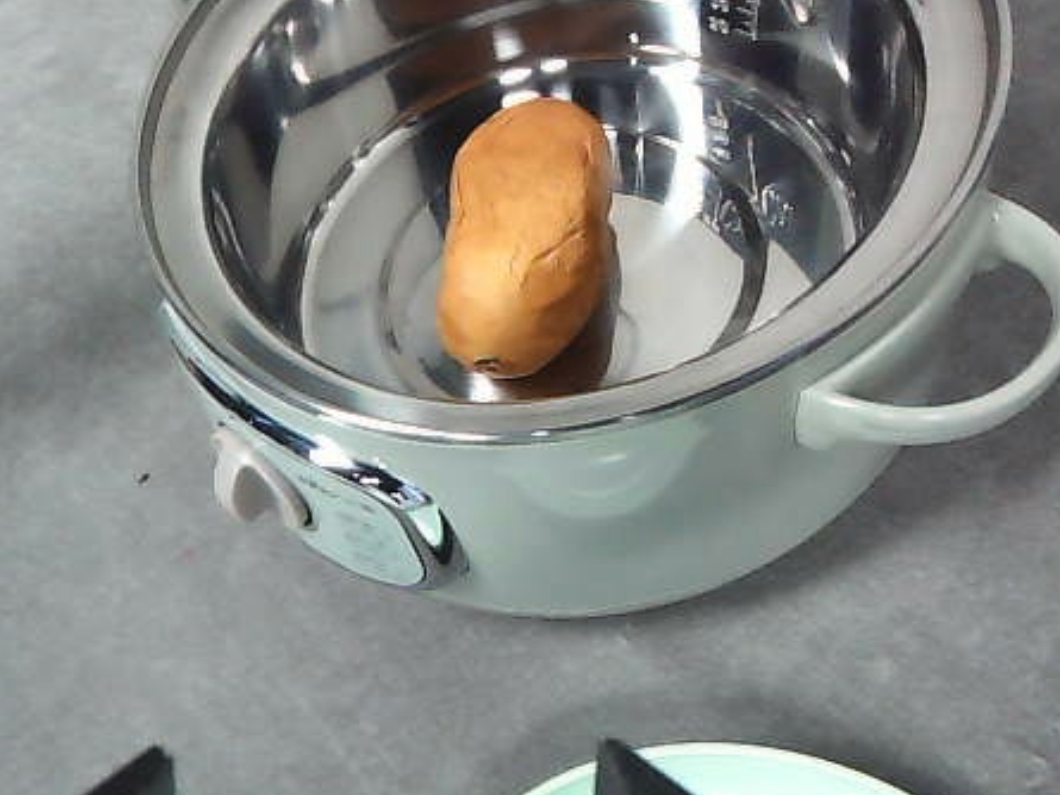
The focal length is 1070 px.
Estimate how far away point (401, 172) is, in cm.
41.9
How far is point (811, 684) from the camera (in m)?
0.34
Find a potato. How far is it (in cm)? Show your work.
Location: (532, 182)
Endpoints: (515, 376), (547, 97)
Apparent span = √((547 - 515)² + (376 - 97)²) = 281 px
Real span ≈ 8.9 cm
Distance from the camera = focal length × real span / apparent span = 1070 × 8.9 / 281 = 33.9 cm
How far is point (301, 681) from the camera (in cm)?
38.7
